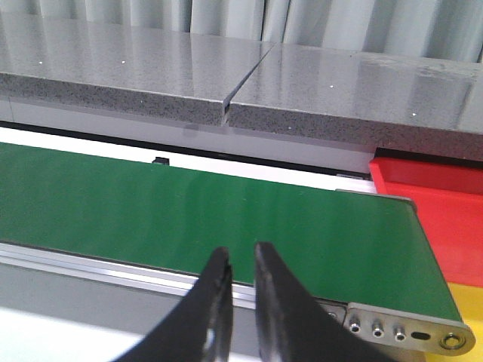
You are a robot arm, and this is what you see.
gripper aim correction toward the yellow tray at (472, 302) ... 0.202 m to the right, 0.152 m down.
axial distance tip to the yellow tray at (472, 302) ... 0.173 m.
